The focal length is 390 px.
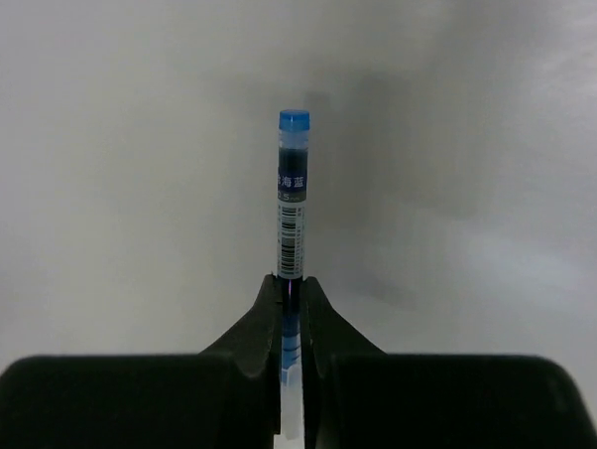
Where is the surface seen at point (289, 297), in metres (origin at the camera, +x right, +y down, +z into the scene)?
(-0.003, 0.022, 0.119)

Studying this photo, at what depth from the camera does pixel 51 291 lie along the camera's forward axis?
0.27 meters

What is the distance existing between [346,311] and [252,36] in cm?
12.1

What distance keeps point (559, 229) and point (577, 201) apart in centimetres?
1.1

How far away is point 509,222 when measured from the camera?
0.440 ft

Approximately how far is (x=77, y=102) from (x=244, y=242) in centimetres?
10.1

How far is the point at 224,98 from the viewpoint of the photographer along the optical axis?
0.498 ft

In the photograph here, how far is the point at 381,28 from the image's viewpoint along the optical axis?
120mm

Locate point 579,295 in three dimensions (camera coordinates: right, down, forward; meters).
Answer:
(0.100, 0.025, 0.137)

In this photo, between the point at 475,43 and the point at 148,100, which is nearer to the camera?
the point at 475,43

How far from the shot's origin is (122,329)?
261 mm

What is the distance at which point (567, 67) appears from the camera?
4.25 inches

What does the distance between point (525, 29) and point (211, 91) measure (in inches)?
4.21

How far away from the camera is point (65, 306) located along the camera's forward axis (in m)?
0.28

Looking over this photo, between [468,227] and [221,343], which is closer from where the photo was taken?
[221,343]

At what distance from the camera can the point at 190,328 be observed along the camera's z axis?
0.761 feet

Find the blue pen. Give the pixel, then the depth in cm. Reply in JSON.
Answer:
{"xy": [292, 198], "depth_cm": 12.0}

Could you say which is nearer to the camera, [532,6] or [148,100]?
[532,6]
